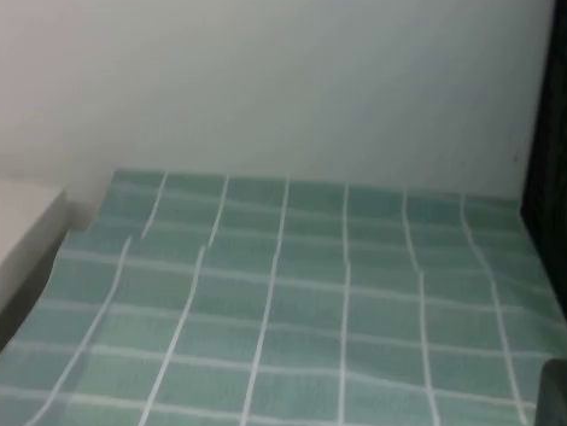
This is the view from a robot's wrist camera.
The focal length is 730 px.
Q1. What depth does the camera see the spot at (426,75) at?
1. 122.2 centimetres
2. 85.5 centimetres
3. 41.9 centimetres
4. 59.9 centimetres
A1. 4. 59.9 centimetres

Q2. Can you tell if the spot at (202,401) is more than 50 centimetres away from the camera?
1. Yes
2. No
A2. 2. No

Q3. Who is nearer to the camera, the spot at (240,52) or the spot at (52,363)?
1. the spot at (240,52)
2. the spot at (52,363)
A3. 2. the spot at (52,363)

Q4. What's the distance between the spot at (52,363) and the spot at (22,0)?
1. 96.9 centimetres
2. 54.7 centimetres
3. 171.9 centimetres
4. 30.8 centimetres
A4. 4. 30.8 centimetres

Q5. what depth is the spot at (233,152) at
1. 29.8 centimetres
2. 13.9 centimetres
3. 63.8 centimetres
4. 136.7 centimetres
A5. 3. 63.8 centimetres

Q6. Find the real distance, not the image one, between the spot at (237,143) and the spot at (240,52).
1. 72.8 centimetres
2. 34.7 centimetres
3. 7.9 centimetres
4. 16.6 centimetres
A6. 3. 7.9 centimetres

